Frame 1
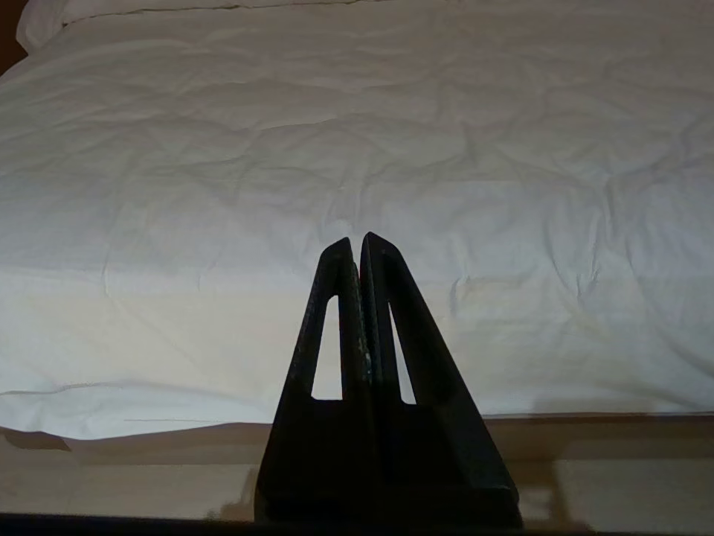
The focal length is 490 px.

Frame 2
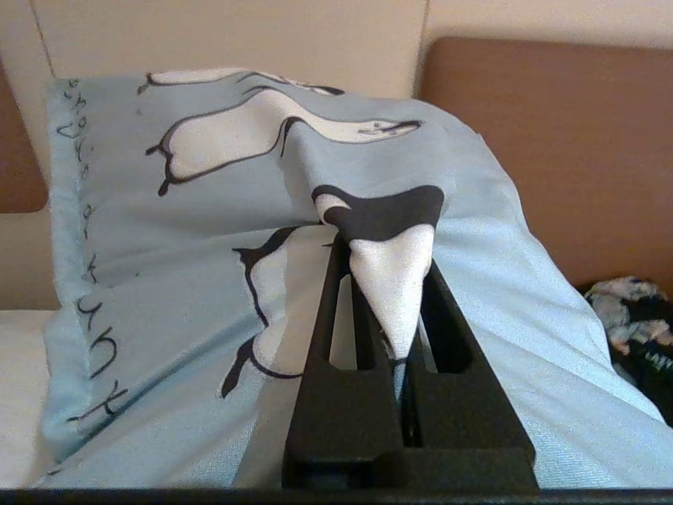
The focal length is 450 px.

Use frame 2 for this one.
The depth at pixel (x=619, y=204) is 0.733 meters.
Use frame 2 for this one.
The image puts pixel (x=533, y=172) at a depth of 0.693 meters.
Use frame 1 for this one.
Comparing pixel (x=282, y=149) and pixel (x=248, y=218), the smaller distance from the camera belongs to pixel (x=248, y=218).
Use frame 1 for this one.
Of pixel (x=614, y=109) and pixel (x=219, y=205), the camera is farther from pixel (x=614, y=109).
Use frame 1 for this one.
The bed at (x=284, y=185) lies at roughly 0.572 meters from the camera.
